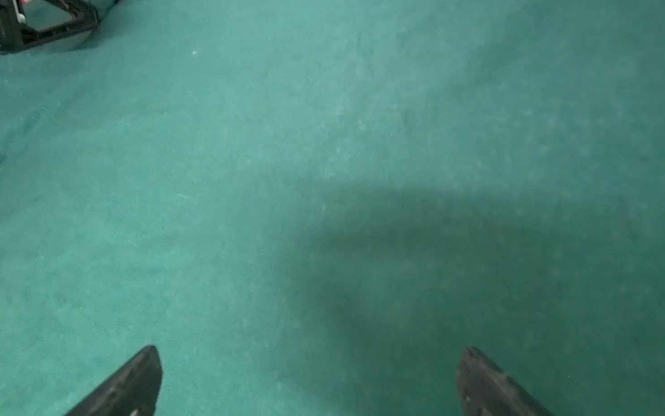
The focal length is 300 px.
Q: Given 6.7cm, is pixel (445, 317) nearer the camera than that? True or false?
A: false
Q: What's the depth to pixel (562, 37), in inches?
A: 5.5in
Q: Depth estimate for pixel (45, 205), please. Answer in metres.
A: 0.225m
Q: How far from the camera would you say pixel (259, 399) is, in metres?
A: 0.139m
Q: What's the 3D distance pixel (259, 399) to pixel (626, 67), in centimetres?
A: 20.2cm
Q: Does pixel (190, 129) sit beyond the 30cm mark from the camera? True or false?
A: false
